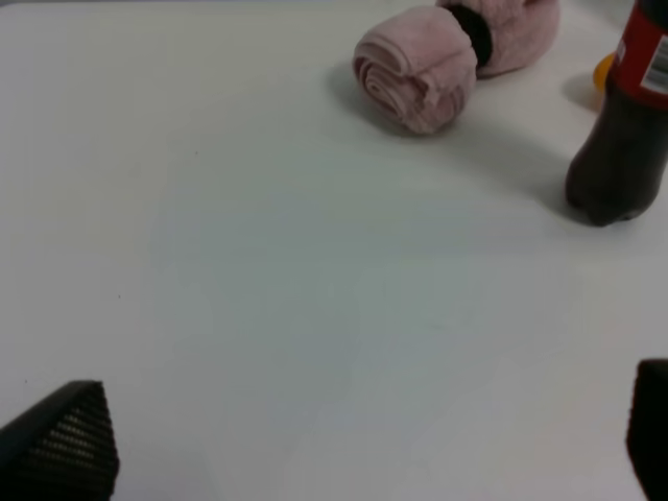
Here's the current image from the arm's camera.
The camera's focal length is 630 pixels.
<question>How about the pink towel located at <413, 63>, does it exceed 15cm across? Reply YES or NO.</question>
<answer>NO</answer>
<question>What is the distance between the camera and the pink towel located at <413, 63> in cm?</question>
<answer>45.7</answer>
<question>Guess how far the cola bottle located at <616, 172> is from the lens. Use cm.</question>
<answer>42.0</answer>
